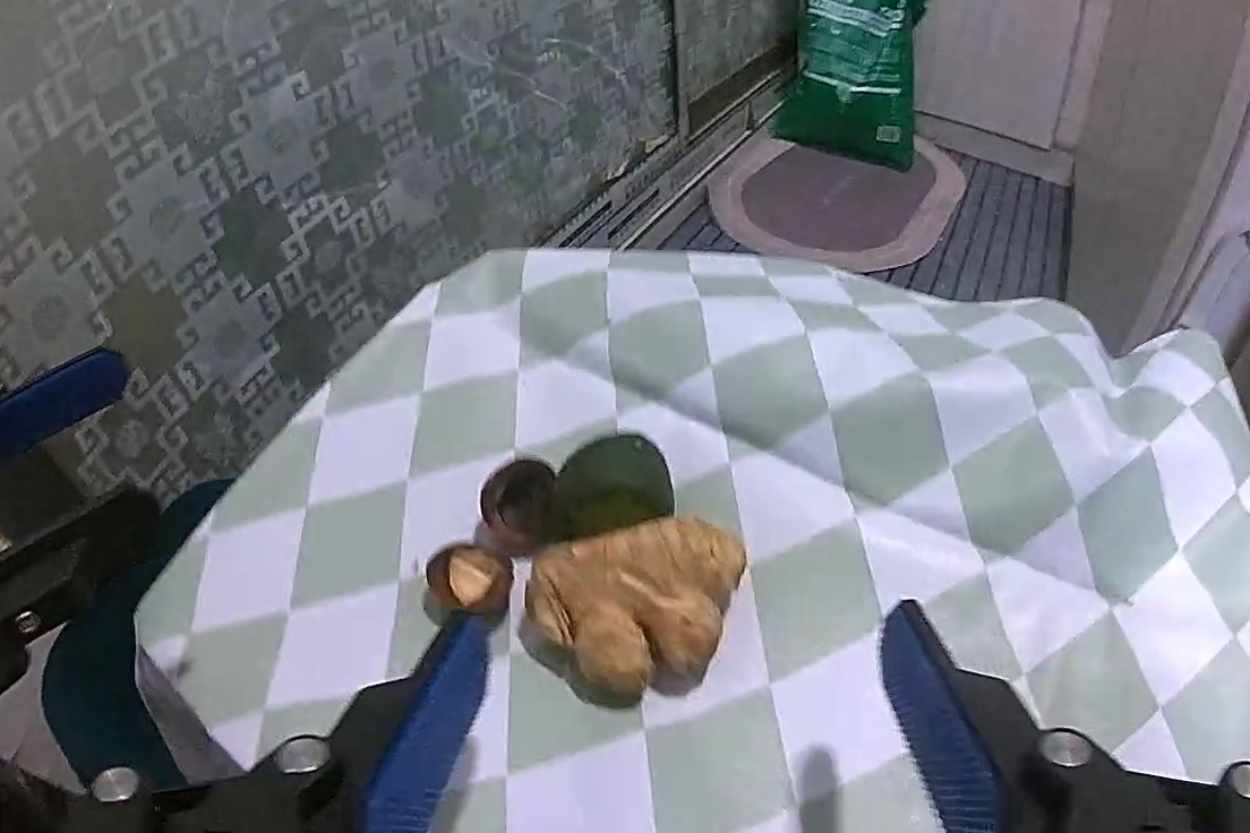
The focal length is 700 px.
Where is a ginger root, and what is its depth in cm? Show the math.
Location: (617, 598)
Endpoints: (544, 634), (737, 582)
Apparent span = √((737 - 544)² + (634 - 582)²) = 200 px
Real span ≈ 4.4 cm
Depth = focal length × real span / apparent span = 700 × 4.4 / 200 = 15.4 cm
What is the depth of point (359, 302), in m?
0.57
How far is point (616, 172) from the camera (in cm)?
88.3
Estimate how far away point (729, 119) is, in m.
1.11
